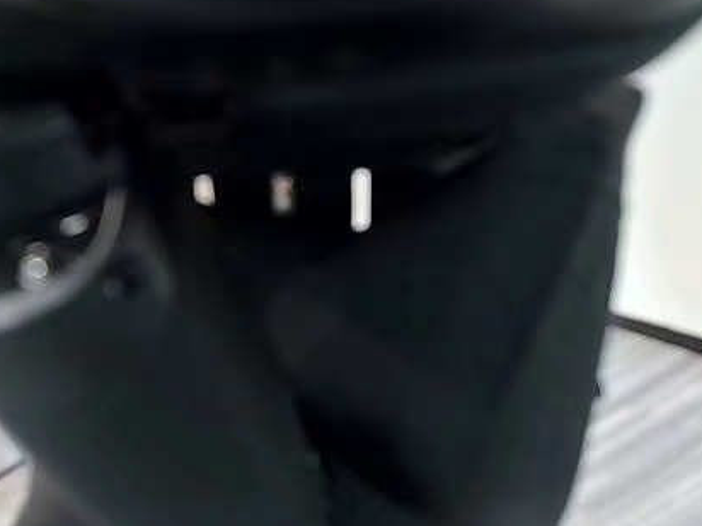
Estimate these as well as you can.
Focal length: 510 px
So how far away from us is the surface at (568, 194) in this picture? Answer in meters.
The surface at (568, 194) sits about 0.071 m away.

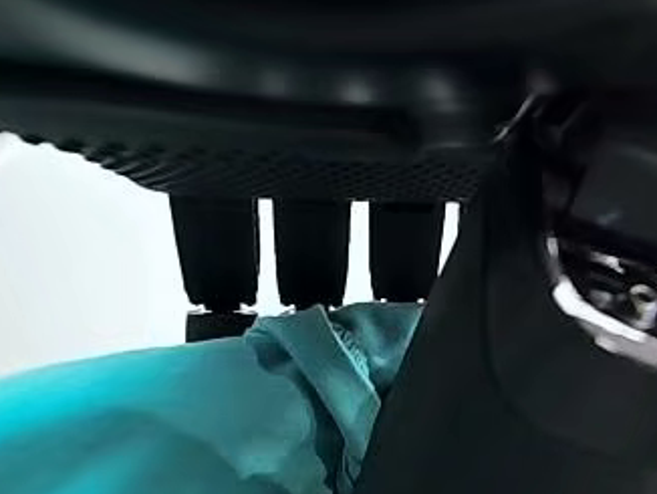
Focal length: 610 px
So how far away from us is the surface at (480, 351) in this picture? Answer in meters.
The surface at (480, 351) sits about 0.060 m away.

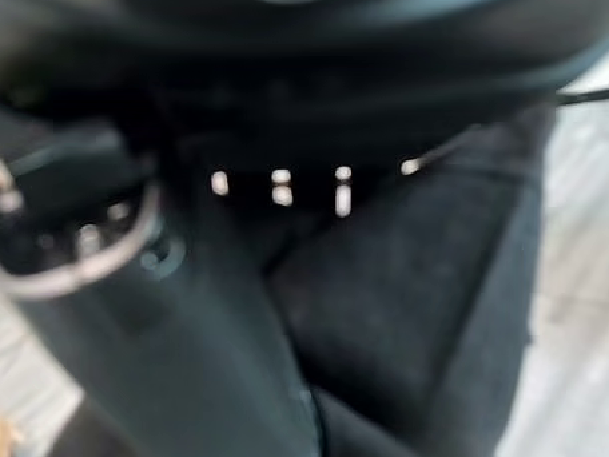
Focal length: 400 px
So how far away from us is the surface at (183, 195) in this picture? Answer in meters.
The surface at (183, 195) sits about 0.061 m away.

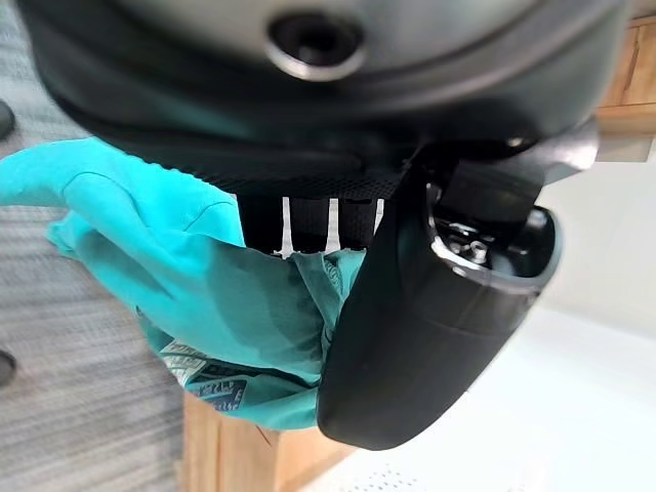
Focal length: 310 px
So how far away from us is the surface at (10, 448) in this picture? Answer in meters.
The surface at (10, 448) sits about 0.523 m away.

